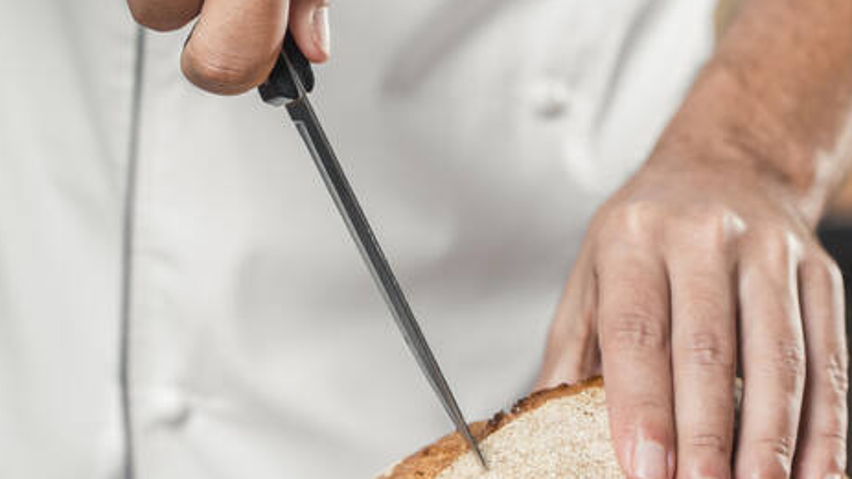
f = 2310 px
**What's the camera depth reading for the knife?**
83.4 centimetres

**distance camera the spot at pixel column 370, row 452**
107.5 centimetres

**Please determine whether the spot at pixel column 689, row 330 is closer to the camera than the spot at pixel column 24, row 56.**
Yes

**Range to the spot at pixel column 245, row 323?**
105.3 centimetres

**distance from the spot at pixel column 689, row 330 to the knife @ column 335, row 181?**
14.4 centimetres

